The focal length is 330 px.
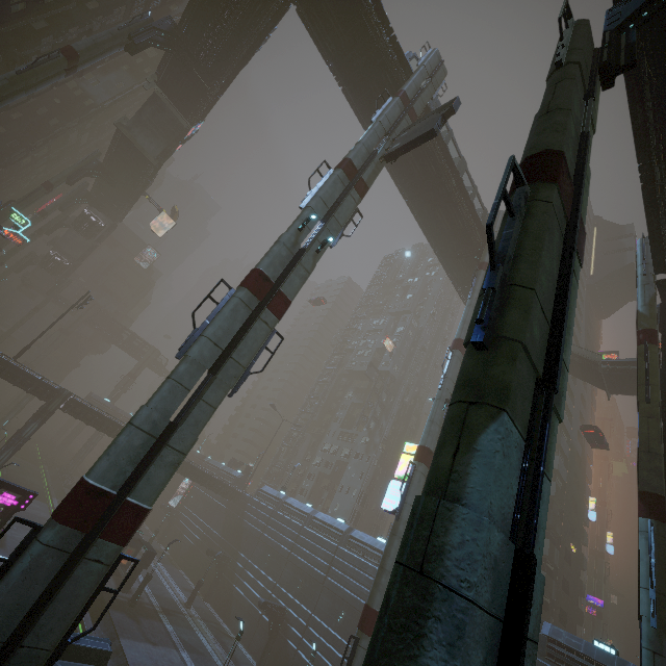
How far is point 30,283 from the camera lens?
69.8 metres

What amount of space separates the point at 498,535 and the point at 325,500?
6246cm

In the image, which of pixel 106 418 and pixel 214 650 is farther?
pixel 106 418

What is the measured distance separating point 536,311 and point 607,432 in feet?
289

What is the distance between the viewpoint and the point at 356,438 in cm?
6206

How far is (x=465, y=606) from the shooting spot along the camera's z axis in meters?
2.68

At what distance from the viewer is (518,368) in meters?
3.94

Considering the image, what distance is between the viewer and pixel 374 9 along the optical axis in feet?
77.0

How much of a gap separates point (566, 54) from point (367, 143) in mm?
11872

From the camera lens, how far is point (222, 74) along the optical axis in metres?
31.5

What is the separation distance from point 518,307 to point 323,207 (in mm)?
13802

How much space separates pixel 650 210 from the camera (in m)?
15.4

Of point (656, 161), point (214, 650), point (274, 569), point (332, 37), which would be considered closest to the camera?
point (656, 161)

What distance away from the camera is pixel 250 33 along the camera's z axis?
90.7 feet

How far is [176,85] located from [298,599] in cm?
5436

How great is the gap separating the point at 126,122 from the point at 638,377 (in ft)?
174

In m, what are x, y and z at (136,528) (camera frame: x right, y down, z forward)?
(-5.96, 5.92, 10.11)

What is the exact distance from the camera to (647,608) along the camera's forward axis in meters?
12.0

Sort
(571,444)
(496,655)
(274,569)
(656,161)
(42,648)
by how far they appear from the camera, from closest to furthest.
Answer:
(496,655), (42,648), (656,161), (274,569), (571,444)

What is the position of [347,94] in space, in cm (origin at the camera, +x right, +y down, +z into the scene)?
(118, -2008, 2800)

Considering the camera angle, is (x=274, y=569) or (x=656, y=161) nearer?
(x=656, y=161)

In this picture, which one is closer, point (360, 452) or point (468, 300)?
point (468, 300)

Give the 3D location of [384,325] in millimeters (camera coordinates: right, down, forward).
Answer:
(11640, -1764, 75250)
